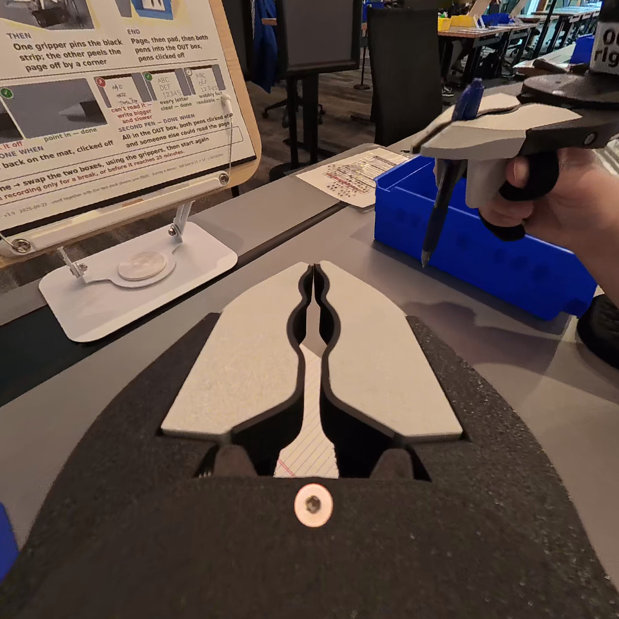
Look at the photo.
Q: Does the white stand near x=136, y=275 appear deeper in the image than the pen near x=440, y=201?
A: Yes.
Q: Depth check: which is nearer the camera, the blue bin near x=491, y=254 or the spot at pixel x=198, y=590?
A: The spot at pixel x=198, y=590.
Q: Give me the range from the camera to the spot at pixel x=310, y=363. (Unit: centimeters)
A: 34.7 centimeters.
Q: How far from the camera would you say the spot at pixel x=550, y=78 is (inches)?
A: 8.3 inches.
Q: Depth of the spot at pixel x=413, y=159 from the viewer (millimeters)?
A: 487 millimeters.
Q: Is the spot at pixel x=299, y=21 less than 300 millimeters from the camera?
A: No.
